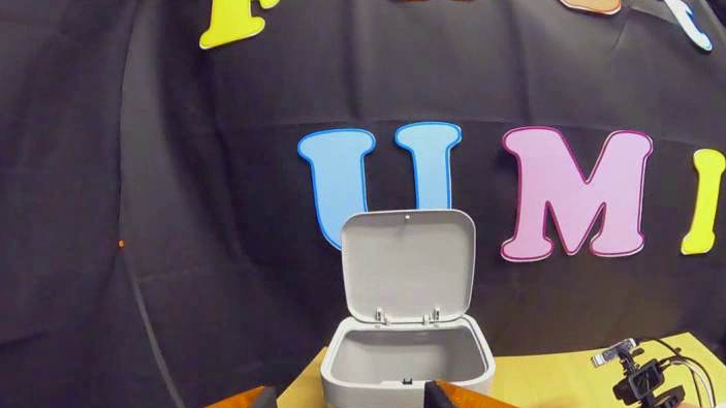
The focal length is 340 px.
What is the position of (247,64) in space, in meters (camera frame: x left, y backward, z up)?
(0.263, -0.675, 0.373)

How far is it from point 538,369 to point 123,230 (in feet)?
3.675

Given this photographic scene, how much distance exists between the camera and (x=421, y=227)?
1.536 feet

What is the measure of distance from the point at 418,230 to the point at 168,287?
26.12 inches

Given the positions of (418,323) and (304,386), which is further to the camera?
(304,386)

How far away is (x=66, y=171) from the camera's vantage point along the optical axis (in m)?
0.510

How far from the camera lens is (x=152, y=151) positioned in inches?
27.15

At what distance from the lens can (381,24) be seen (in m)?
0.633

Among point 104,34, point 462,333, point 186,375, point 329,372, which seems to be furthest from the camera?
point 186,375

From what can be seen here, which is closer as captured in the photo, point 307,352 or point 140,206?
point 140,206

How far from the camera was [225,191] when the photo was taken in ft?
2.462

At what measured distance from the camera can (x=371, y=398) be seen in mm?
303

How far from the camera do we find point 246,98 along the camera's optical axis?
686 millimetres

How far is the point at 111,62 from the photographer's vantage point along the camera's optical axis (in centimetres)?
59.2

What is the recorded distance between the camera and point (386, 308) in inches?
19.74

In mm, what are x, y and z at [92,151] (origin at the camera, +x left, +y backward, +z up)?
(633, -578, 156)

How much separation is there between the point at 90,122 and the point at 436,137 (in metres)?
0.796

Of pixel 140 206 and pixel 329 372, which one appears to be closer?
pixel 329 372

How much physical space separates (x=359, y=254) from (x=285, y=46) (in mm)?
549

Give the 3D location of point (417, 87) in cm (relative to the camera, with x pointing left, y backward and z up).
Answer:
(-11.4, -64.0, 27.5)

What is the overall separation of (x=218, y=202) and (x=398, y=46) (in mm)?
583

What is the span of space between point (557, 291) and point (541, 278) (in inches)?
2.52

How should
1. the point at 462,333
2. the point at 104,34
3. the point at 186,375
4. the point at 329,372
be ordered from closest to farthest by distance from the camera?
1. the point at 329,372
2. the point at 462,333
3. the point at 104,34
4. the point at 186,375
